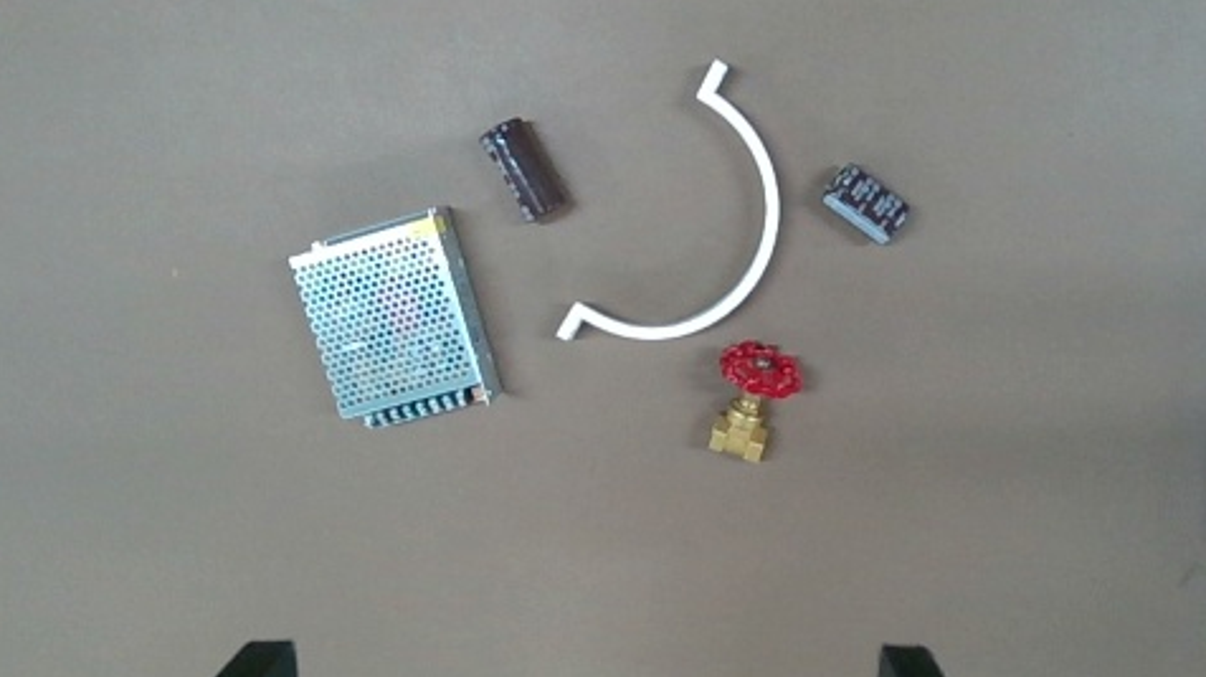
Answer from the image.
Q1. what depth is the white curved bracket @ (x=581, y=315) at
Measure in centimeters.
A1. 62.4 cm.

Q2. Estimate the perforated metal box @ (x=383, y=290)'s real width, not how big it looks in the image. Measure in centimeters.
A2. 10.6 cm.

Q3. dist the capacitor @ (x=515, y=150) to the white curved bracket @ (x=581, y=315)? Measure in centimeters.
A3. 11.1 cm.

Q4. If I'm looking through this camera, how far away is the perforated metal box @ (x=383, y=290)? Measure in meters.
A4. 0.618 m.

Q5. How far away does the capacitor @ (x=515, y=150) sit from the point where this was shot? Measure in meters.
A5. 0.611 m.

